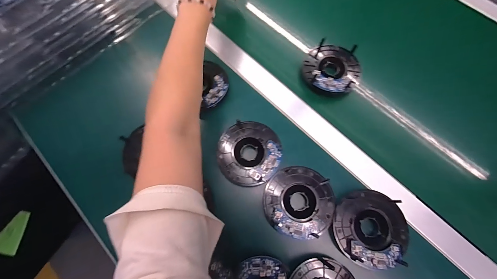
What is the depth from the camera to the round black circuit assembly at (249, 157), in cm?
33.2
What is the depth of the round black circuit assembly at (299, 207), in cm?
31.1
